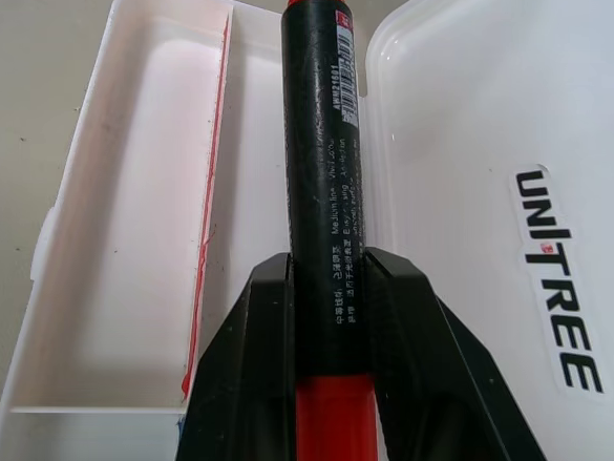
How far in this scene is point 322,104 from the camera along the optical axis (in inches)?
3.80

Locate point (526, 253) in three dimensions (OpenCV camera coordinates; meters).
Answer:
(0.055, 0.006, 0.105)

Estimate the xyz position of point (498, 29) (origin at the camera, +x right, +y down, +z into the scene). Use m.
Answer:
(0.058, -0.061, 0.127)

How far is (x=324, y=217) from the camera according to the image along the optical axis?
9.2 cm

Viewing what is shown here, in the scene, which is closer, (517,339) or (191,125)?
(517,339)

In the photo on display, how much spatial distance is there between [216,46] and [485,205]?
118 mm

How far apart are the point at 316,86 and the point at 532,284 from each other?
7.1 centimetres

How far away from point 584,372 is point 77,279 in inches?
5.05

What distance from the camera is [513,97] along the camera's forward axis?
11.8 centimetres

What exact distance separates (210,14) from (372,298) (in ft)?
0.408

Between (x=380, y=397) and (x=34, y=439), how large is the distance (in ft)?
0.274

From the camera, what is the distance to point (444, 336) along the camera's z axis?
2.63 inches

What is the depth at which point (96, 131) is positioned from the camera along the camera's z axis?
0.130m

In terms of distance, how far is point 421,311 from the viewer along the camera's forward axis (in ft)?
0.231

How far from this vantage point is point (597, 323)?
92 mm

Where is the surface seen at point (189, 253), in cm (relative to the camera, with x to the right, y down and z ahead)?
(-3.7, 0.7, 12.7)

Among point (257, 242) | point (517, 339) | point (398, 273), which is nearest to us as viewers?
point (398, 273)

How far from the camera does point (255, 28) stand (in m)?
0.156

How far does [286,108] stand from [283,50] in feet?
0.053

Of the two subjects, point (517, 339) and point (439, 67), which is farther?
point (439, 67)

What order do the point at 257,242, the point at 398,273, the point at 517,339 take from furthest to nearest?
the point at 257,242
the point at 517,339
the point at 398,273

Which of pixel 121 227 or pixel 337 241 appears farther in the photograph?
pixel 121 227

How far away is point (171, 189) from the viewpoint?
0.134 metres
